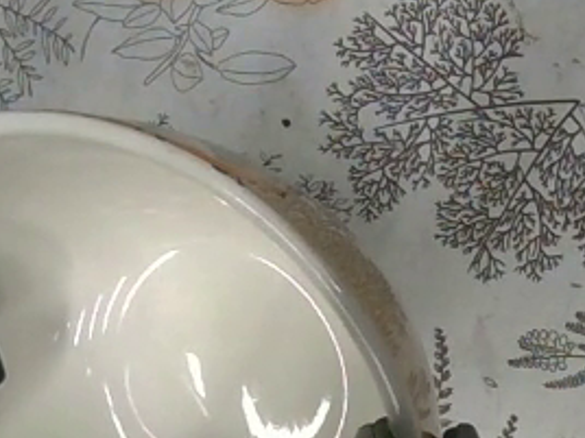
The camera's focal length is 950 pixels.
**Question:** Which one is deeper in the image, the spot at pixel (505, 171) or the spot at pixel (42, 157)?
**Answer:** The spot at pixel (505, 171)

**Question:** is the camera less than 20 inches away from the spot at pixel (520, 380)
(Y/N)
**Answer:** Y

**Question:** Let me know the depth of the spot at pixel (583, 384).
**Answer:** 8.5 inches

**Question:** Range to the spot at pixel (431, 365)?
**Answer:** 9.0 inches

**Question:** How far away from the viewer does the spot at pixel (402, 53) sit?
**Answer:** 9.3 inches

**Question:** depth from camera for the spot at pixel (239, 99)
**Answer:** 9.8 inches

